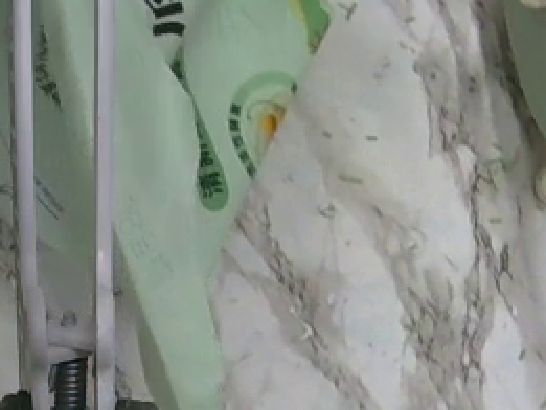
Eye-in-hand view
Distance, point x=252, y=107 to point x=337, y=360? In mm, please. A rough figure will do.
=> 147
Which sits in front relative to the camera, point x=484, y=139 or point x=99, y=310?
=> point x=99, y=310
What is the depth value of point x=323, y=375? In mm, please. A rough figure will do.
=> 376
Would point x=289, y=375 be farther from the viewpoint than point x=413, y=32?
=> no
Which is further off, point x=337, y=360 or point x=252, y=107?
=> point x=337, y=360
